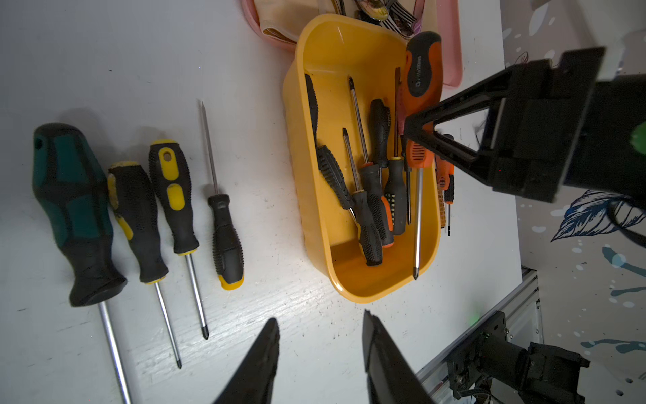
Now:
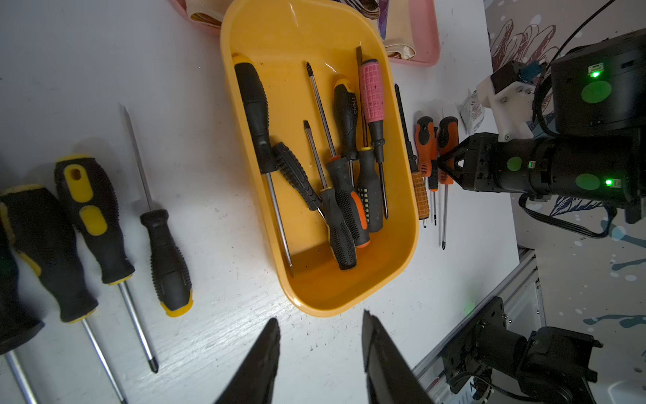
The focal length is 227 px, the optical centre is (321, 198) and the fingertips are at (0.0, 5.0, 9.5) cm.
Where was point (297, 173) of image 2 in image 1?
[336, 174]
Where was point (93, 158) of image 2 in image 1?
[178, 144]
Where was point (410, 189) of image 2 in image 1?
[435, 198]
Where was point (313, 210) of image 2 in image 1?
[345, 209]
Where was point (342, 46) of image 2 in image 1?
[383, 65]
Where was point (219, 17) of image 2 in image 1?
[285, 33]
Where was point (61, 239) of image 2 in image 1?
[150, 210]
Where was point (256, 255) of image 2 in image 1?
[294, 245]
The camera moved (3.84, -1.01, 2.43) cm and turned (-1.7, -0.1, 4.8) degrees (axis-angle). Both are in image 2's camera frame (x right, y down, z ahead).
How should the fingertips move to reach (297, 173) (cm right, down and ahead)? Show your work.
Match in image 1: (336, 174)
Lens distortion: small
Without the rotation = (336, 174) rotated by (1.7, 0.1, -4.8) degrees = (334, 166)
Shift in x = 334 - 297 = 37 px
Pixels from centre = 334 - 321 = 13 px
Depth = (focal length * move right - pixels from centre * move ahead) / shift = (227 * 3.84 - 13 * 2.43) / 37 = (871.68 - 31.59) / 37 = 840.09 / 37 = 22.7 cm
Right of the camera ~ -2.4 cm
Down from the camera ~ -2.3 cm
From the fingertips = (right, down, depth) - fingertips = (-2.4, -2.3, 22.7) - (0.0, 5.0, 9.5) = (-2.4, -7.3, 13.2) cm
Would the fingertips close on that exact spot? no
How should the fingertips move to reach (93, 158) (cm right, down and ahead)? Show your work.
Match in image 1: (178, 144)
Lens distortion: small
Without the rotation = (178, 144) rotated by (1.7, 0.1, -4.8) degrees = (173, 149)
Shift in x = 173 - 93 = 80 px
Pixels from centre = 173 - 321 = -148 px
Depth = (focal length * move right - pixels from centre * move ahead) / shift = (227 * 3.84 - (-148) * 2.43) / 80 = (871.68 - (-359.64)) / 80 = 1231.32 / 80 = 15.4 cm
Right of the camera ~ -15.6 cm
Down from the camera ~ -2.5 cm
From the fingertips = (right, down, depth) - fingertips = (-15.6, -2.5, 15.4) - (0.0, 5.0, 9.5) = (-15.6, -7.5, 5.9) cm
Would the fingertips close on that exact spot? no
